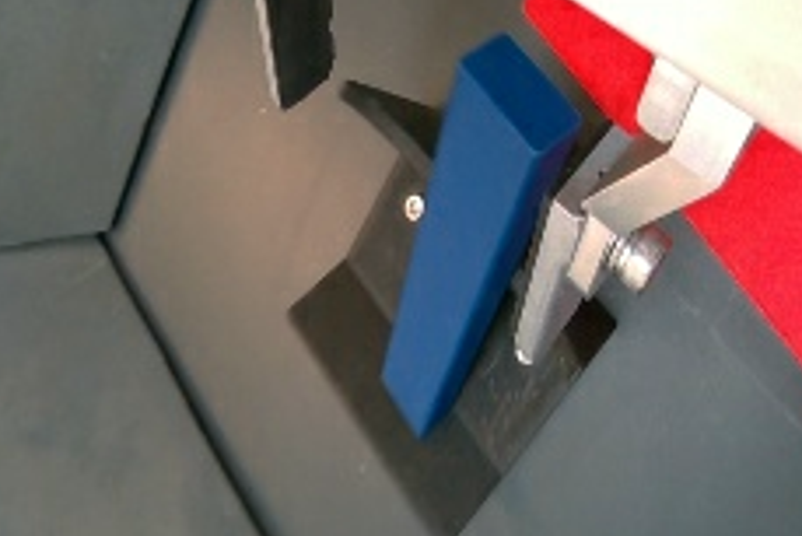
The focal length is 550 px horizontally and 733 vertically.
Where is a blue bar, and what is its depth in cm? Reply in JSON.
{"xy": [509, 134], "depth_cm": 14.7}
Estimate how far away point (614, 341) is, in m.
0.239
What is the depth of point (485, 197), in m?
0.163
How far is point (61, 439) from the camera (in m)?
0.369
